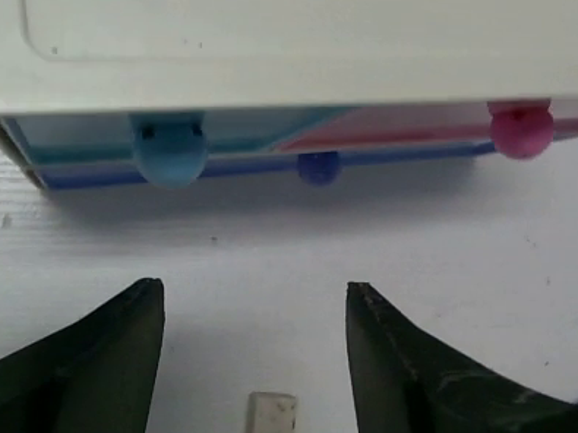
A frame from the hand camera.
the box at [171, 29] horizontal side vs hand	left
the pink knob ahead of fingertips along the approach axis (centimetres)	6
the pink knob horizontal side vs hand	right
